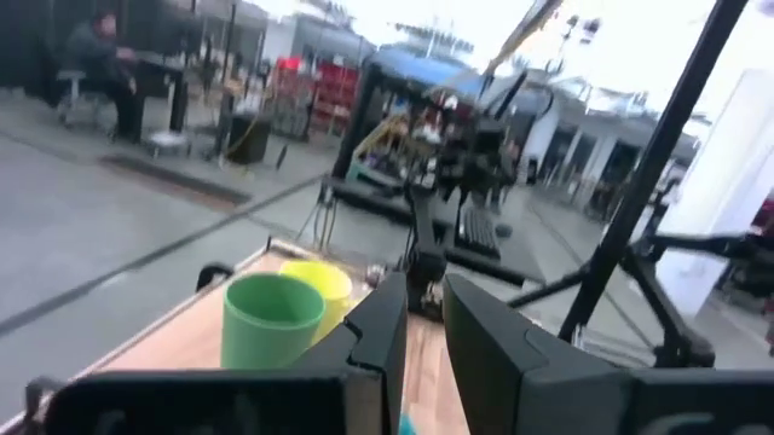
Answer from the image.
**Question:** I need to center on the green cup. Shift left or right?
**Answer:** Left.

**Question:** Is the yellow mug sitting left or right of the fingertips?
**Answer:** Left.

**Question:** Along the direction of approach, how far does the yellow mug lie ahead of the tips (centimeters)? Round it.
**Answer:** Approx. 31 cm.

